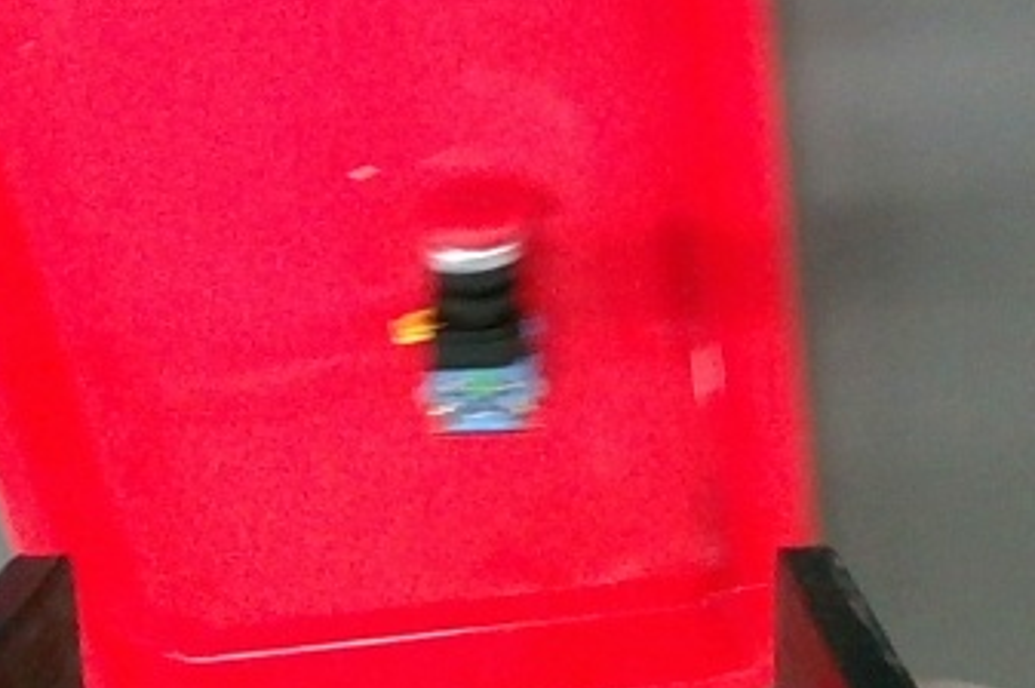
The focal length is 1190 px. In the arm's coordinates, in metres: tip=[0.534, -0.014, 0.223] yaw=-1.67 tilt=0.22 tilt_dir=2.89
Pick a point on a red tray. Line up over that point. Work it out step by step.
Red tray: at (201, 44)
Going straight down, the gripper lands at: (497, 158)
Error right in the picture ≈ -0.091 m
Error up in the picture ≈ 0.038 m
Picture right, in the arm's axes = (cos(yaw), sin(yaw)) = (cos(-1.67), sin(-1.67)) = (-0.099, -0.995)
Picture up, in the arm's axes = (-sin(yaw), cos(yaw)) = (0.995, -0.099)
Move = error right · picture right + error up · picture up = -0.091 · (-0.099, -0.995) + 0.038 · (0.995, -0.099) = (0.047, 0.087) m
Target = tip + move = (0.534, -0.014) + (0.047, 0.087) = (0.581, 0.073) m
Length of the move = √(0.047² + 0.087²) = 0.099 m
Lined up before moving (within 0.02 m)? 0.099 ≥ 0.02, so no
